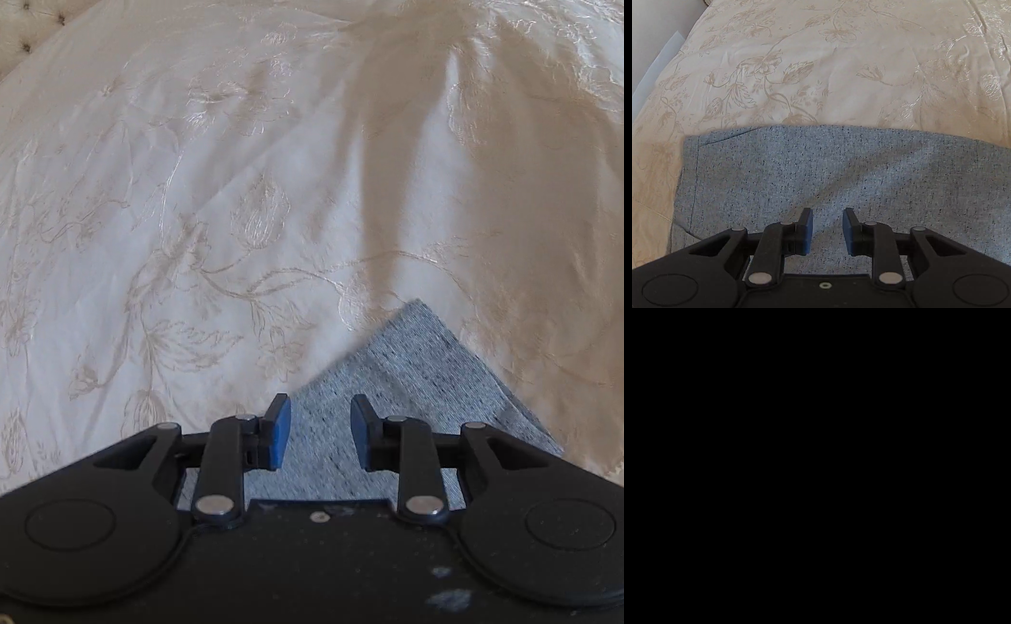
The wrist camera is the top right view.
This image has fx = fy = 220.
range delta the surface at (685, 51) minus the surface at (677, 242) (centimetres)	28.4
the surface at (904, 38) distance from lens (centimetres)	36.5
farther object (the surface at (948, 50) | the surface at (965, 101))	surface at (948, 50)
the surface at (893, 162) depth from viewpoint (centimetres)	25.2
